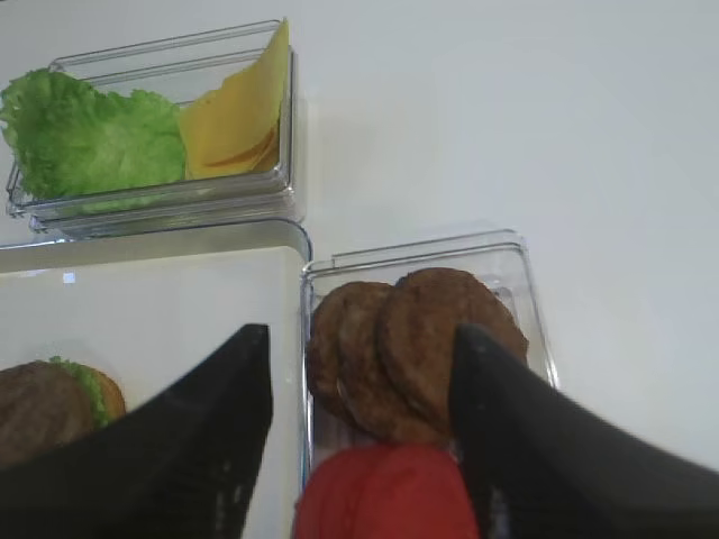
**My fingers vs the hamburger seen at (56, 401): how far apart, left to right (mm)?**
178 mm left

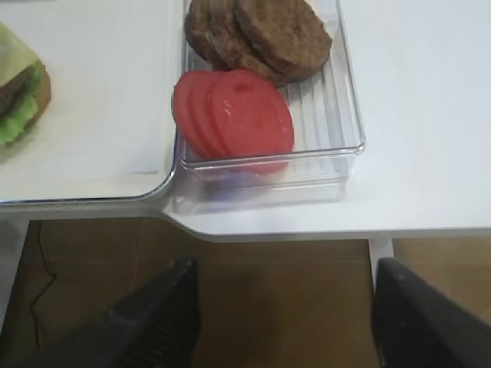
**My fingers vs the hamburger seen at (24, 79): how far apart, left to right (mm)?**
215 mm left

